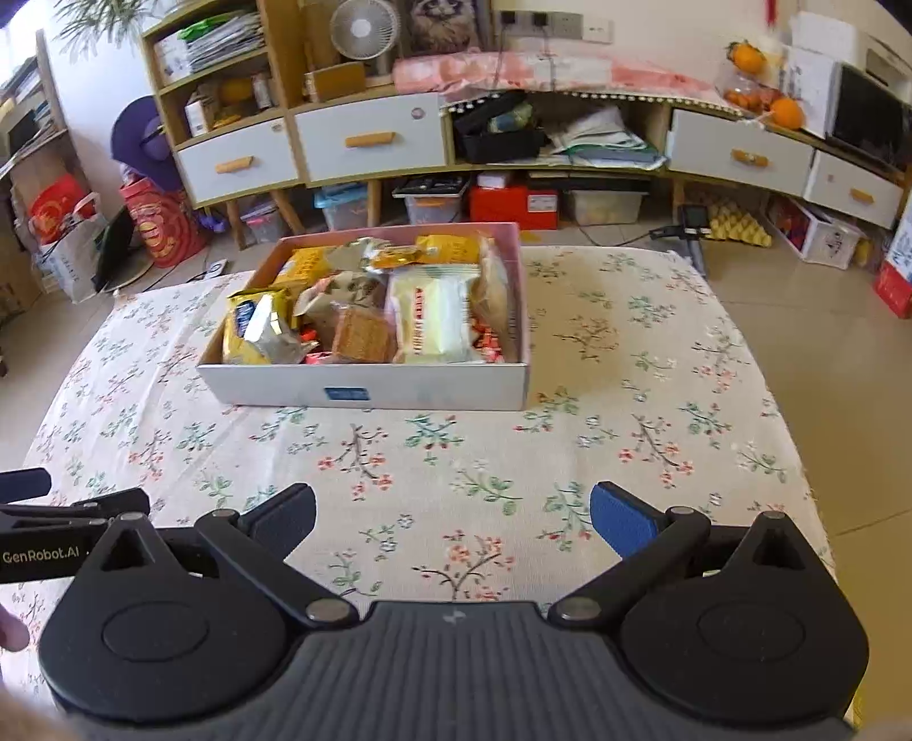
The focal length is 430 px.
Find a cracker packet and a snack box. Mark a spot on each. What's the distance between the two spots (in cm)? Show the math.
Cracker packet: at (428, 297), depth ≈ 28.8 cm
Snack box: at (495, 387), depth ≈ 27.7 cm
Gap across the image ≈ 7.6 cm
Depth gap = 28.8 - 27.7 = 1.1 cm
Total distance = sqrt(gap across the image^2 + depth gap^2) = sqrt(7.6^2 + 1.1^2) = 7.7 cm
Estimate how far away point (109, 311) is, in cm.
110.4
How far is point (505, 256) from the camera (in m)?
0.408
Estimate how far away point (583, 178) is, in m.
0.954
